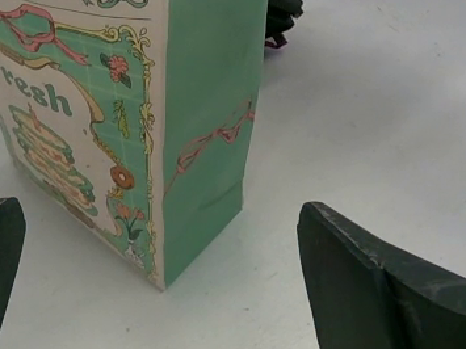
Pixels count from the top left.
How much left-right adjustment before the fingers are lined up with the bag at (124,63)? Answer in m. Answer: Left by 0.024 metres.
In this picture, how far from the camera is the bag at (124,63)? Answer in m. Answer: Roughly 0.276 metres.
